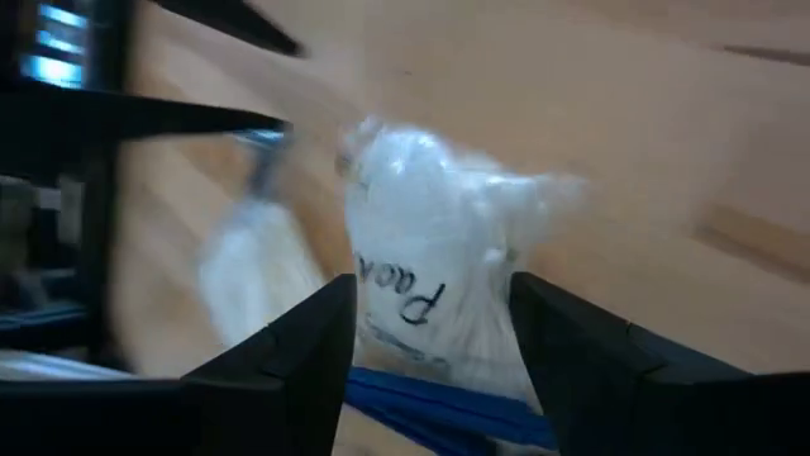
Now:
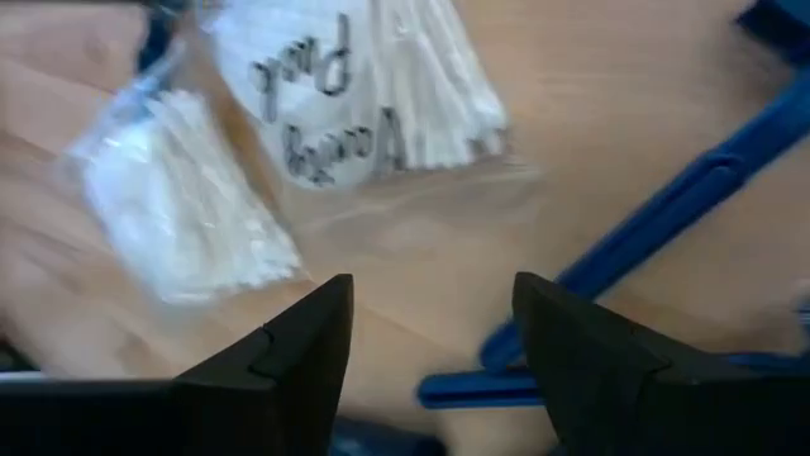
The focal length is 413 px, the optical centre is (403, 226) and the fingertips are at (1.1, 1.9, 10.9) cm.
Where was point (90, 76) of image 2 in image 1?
[219, 172]
